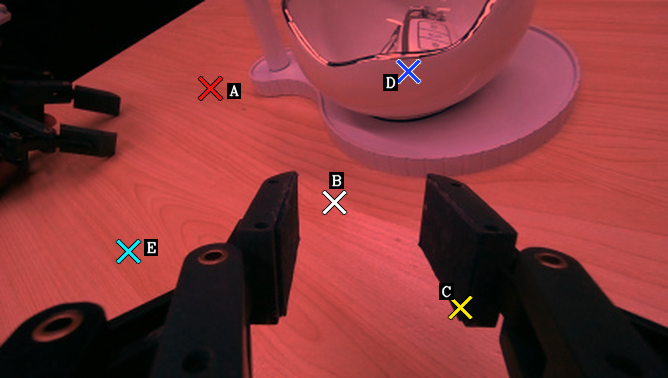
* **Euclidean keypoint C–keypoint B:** 12.7 cm
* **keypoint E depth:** 22.3 cm
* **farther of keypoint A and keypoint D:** keypoint A
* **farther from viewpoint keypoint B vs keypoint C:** keypoint B
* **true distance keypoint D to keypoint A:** 25.0 cm
